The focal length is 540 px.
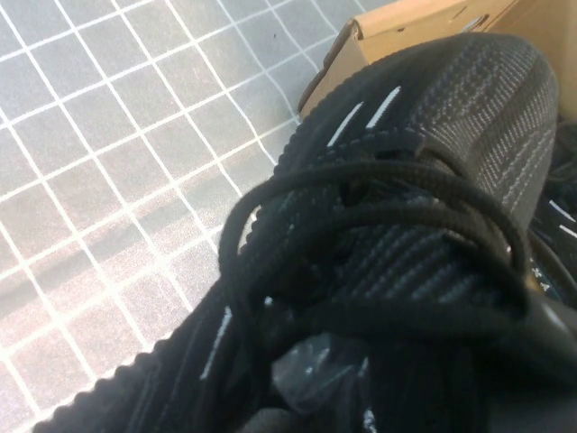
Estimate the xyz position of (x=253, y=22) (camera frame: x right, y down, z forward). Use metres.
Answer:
(-0.023, -0.171, 0.465)

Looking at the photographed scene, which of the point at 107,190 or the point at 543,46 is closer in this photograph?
the point at 107,190

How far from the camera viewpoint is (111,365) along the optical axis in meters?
0.371

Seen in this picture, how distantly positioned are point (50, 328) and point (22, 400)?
4.7 centimetres

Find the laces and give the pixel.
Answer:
[361,234]

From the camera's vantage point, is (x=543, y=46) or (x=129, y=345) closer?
(x=129, y=345)

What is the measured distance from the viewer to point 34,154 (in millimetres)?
392

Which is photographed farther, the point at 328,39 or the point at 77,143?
the point at 328,39

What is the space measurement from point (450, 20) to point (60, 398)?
0.381 m

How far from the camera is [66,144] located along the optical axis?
39.9 cm

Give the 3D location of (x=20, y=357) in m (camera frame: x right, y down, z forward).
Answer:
(-0.170, 0.088, 0.358)

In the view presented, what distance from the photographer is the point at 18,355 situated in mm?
358

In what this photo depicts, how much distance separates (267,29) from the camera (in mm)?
467

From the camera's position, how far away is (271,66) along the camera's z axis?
0.459 meters

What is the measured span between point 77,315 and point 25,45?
0.206m

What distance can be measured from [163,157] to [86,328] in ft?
0.449

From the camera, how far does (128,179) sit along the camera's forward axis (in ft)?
1.327

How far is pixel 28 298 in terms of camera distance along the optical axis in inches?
14.47
